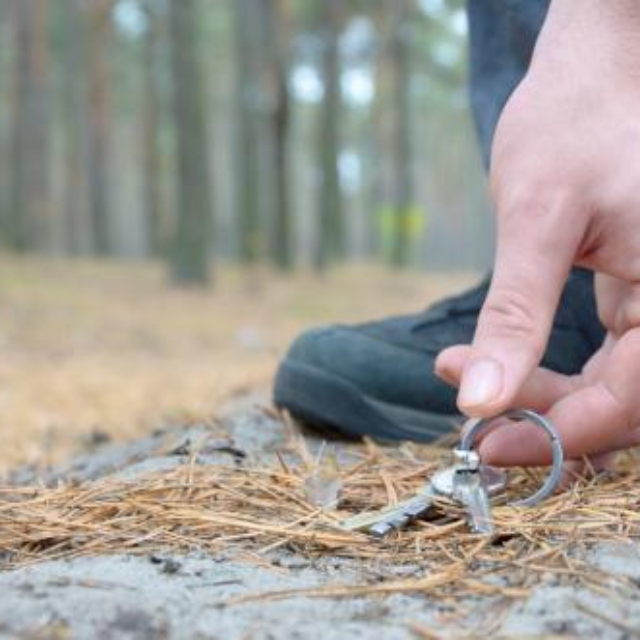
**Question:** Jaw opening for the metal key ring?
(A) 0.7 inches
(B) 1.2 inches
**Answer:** B

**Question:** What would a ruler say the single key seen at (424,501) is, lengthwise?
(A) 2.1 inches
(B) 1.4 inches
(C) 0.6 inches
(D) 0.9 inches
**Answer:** A

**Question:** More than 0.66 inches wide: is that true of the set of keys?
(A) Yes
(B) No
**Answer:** A

